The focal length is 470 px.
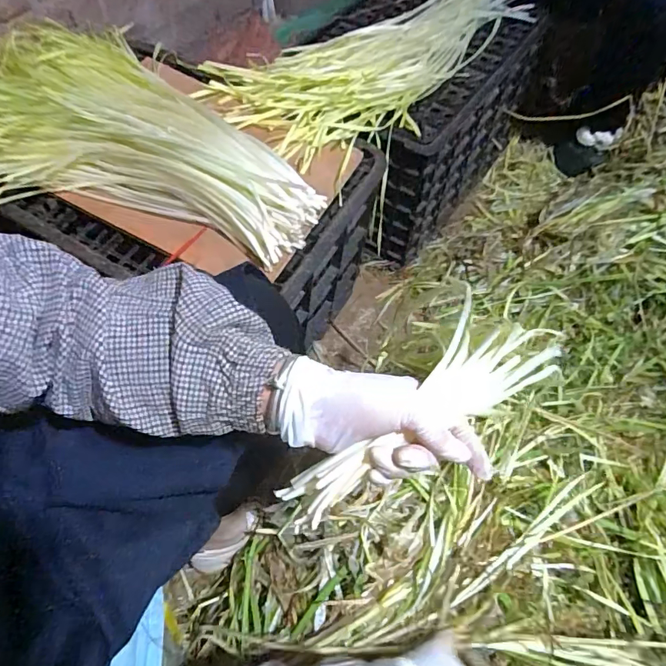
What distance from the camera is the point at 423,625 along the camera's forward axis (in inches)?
18.58

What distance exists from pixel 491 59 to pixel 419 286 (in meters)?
0.418

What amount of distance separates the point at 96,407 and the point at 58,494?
0.103m

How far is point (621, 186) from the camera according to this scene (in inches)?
34.42

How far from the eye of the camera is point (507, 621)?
483 mm

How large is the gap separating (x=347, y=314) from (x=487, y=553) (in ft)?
1.679

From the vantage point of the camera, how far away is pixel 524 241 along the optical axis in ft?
3.001

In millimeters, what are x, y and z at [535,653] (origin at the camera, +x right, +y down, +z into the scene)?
(198, 317, 456)

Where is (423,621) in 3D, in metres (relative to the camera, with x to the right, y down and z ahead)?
(0.093, 0.300, 0.475)

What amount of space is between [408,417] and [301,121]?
0.541m

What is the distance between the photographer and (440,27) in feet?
2.903

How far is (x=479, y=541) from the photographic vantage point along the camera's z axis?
0.513m

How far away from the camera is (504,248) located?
939 mm

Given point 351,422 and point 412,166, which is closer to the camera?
point 351,422

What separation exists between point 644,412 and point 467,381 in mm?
572

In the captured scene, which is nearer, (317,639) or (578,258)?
(317,639)

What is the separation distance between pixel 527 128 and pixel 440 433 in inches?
44.24

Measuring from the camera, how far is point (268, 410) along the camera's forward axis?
325 mm

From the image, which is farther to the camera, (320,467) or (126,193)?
(126,193)

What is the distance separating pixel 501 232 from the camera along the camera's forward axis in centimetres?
97.8

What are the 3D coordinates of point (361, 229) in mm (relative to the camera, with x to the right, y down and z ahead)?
(43, -168, 790)

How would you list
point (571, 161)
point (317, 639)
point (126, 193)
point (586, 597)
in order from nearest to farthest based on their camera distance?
1. point (317, 639)
2. point (586, 597)
3. point (126, 193)
4. point (571, 161)

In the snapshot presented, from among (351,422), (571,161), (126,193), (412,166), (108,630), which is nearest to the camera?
(351,422)
